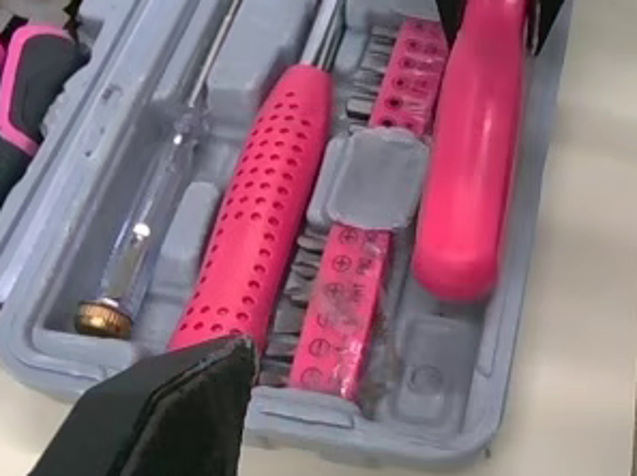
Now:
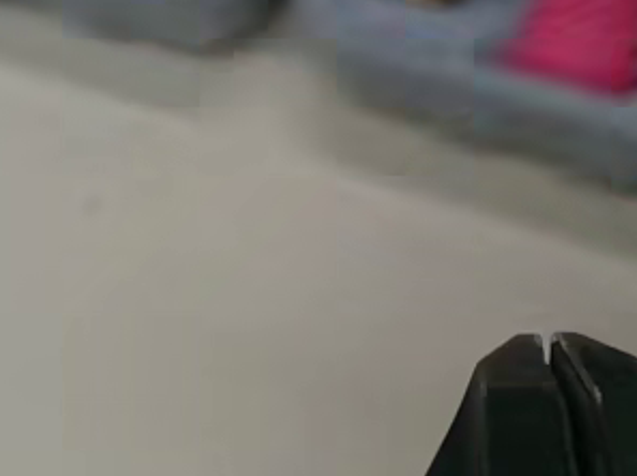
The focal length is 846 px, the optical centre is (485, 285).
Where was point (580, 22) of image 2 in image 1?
[210, 334]
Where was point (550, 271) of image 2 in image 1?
out of view
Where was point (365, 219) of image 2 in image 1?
out of view
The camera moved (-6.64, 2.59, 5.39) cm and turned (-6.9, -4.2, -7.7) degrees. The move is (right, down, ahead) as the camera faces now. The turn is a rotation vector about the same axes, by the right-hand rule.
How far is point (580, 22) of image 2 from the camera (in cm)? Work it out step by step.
Same point in image 1: (210, 334)
Lens distortion: small
Without the rotation = (210, 334) rotated by (6.9, 4.2, 7.7) degrees = (279, 200)
Disparity in x = 279 − 580 = -301 px
Pixels from centre = 279 − 485 = -206 px
Depth = (focal length × move right − pixels from centre × move ahead) ÷ disparity = (846 × (-6.64) − (-206) × 5.39) ÷ (-301) = (-5617.44 − (-1110.34)) ÷ (-301) = -4507.1 ÷ (-301) = 15.0 cm
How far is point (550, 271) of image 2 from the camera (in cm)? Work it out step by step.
Same point in image 1: out of view, so can't triangulate
Estimated depth ≈ 14.2 cm
